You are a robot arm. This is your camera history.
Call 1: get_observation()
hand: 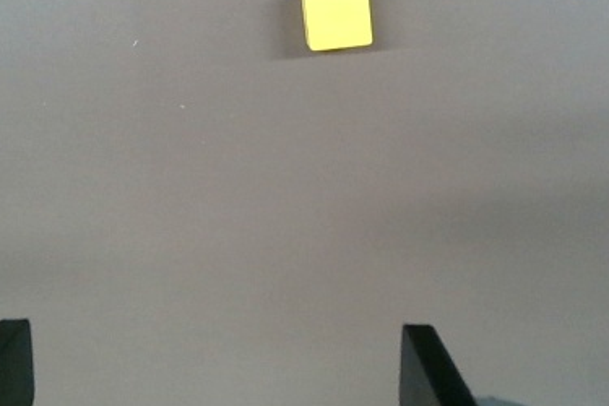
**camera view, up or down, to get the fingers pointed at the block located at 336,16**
up

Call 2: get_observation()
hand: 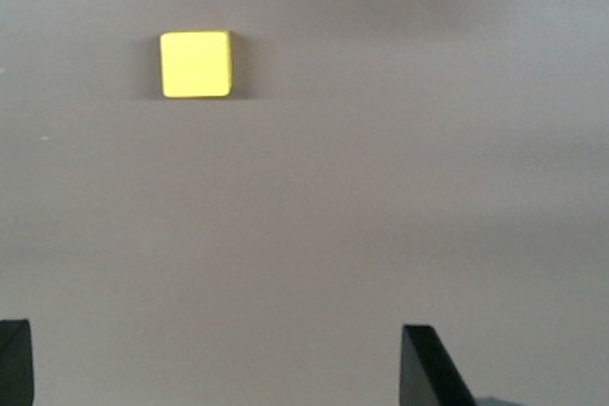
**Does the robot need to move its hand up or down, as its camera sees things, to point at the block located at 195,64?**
up

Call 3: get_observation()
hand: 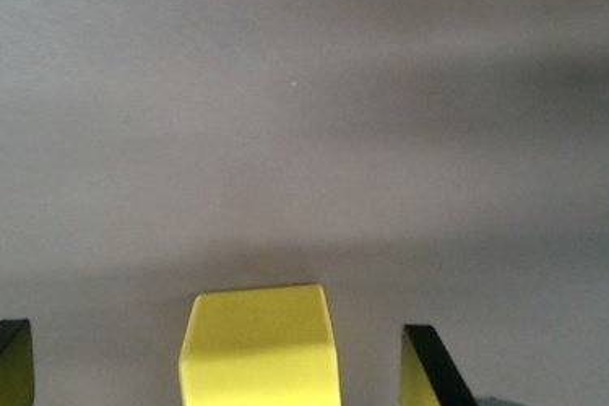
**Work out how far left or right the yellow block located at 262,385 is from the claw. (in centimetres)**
1.1 centimeters right

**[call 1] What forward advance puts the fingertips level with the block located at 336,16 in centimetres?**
around 33.9 centimeters

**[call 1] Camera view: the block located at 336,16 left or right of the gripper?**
right

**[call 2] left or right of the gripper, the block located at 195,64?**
left

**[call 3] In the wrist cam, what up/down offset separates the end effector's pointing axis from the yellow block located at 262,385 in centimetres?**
2.9 centimeters down

